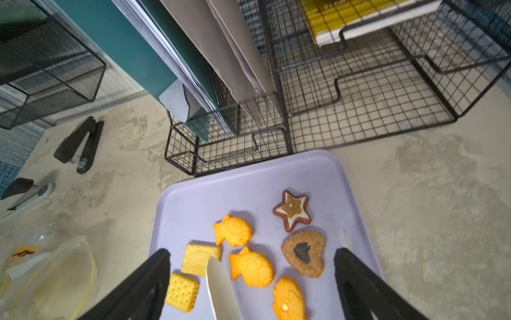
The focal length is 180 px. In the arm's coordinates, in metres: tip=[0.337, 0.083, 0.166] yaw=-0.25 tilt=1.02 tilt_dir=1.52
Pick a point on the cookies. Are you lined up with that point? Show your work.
Cookies: pixel (250, 267)
Spot straight below the gripper: (291, 268)
Offset right in the image ~ -0.049 m
Offset up in the image ~ 0.000 m
Image right, in the arm's axes = (cos(yaw), sin(yaw)) = (cos(-0.25), sin(-0.25)) = (0.969, -0.247)
Image up, in the arm's axes = (-sin(yaw), cos(yaw)) = (0.247, 0.969)
Move = offset right * image right + offset up * image up = -0.049 * (0.969, -0.247) + 0.000 * (0.247, 0.969) = (-0.047, 0.012) m
Goal = tip + move = (0.337, 0.083) + (-0.047, 0.012) = (0.290, 0.095) m
Distance to move = sqrt((-0.047)**2 + 0.012**2) = 0.049 m
Lined up (within 0.02 m)? 0.049 >= 0.02, so no
